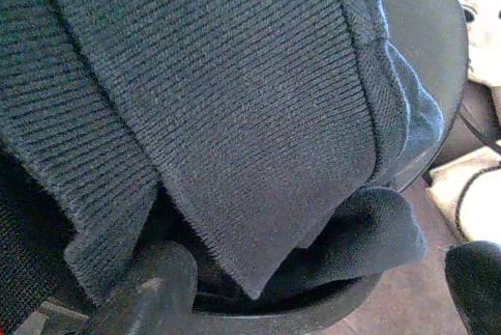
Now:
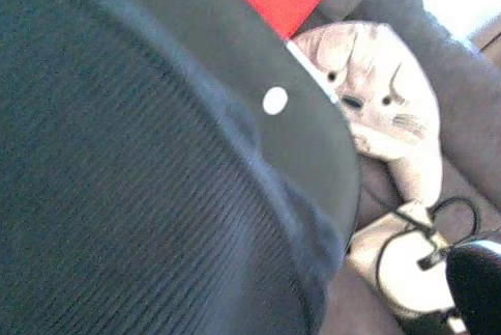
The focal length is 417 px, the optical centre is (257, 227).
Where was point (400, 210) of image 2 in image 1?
[496, 143]
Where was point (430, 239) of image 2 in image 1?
out of view
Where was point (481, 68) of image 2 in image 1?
out of view
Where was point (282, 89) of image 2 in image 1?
out of view
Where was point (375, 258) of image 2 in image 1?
[458, 193]
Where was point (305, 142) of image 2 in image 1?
[408, 35]
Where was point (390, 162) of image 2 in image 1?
[495, 88]
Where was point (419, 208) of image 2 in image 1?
out of view
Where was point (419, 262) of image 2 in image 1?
out of view
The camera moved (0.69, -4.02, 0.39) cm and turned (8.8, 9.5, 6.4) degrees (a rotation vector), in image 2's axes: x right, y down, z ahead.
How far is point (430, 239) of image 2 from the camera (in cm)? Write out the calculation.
Match in image 1: out of view, so can't triangulate
Estimated depth: about 82.9 cm
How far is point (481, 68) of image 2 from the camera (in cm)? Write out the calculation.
Match in image 1: out of view, so can't triangulate
Estimated depth: about 98.9 cm
